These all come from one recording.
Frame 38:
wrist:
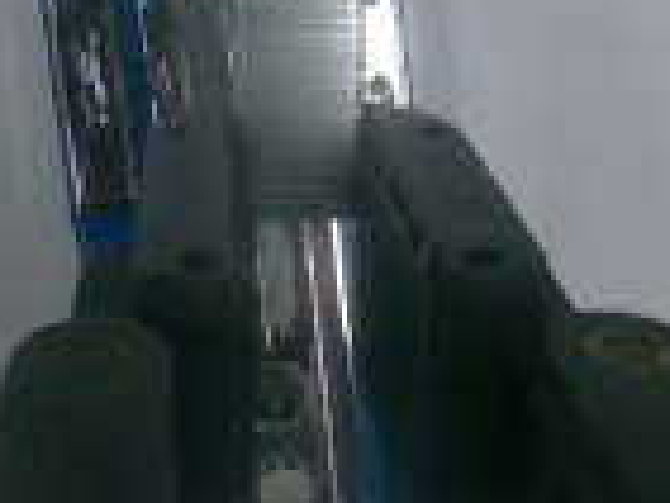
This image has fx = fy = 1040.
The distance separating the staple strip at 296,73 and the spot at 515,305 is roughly 3.7 centimeters.
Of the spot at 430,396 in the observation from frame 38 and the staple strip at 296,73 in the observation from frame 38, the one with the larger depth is the staple strip at 296,73 in the observation from frame 38.
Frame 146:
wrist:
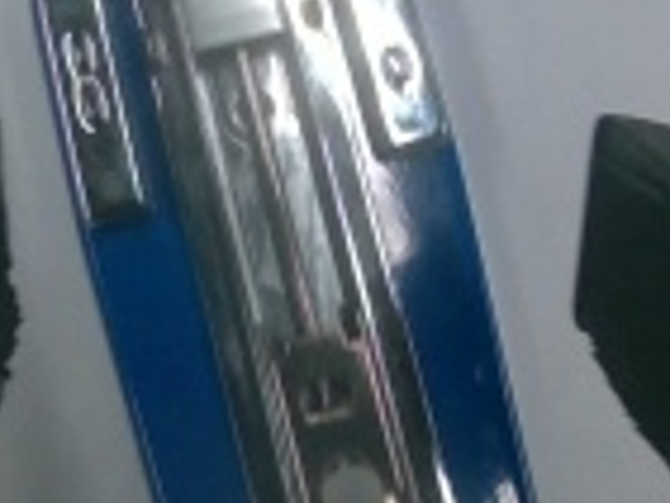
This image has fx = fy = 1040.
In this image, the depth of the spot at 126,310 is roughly 14.6 centimeters.
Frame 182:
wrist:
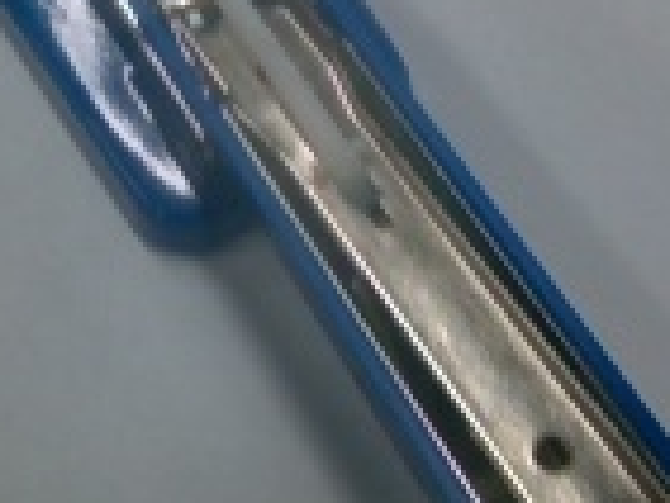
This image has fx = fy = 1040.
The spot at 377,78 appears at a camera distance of 13.5 centimeters.
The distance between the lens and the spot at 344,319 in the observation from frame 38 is 14.3 centimeters.
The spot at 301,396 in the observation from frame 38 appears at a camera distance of 14.8 centimeters.
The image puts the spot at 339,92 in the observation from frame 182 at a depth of 13.3 centimeters.
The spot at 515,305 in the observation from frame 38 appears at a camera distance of 7.7 centimeters.
